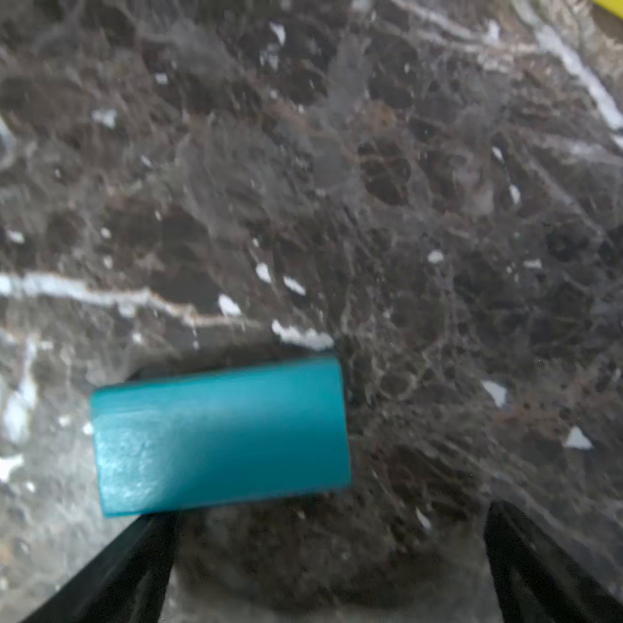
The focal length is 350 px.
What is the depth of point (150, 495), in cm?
8.3
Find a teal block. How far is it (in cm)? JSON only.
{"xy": [233, 435], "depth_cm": 8.4}
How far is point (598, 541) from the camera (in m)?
0.104
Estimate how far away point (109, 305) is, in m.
0.098
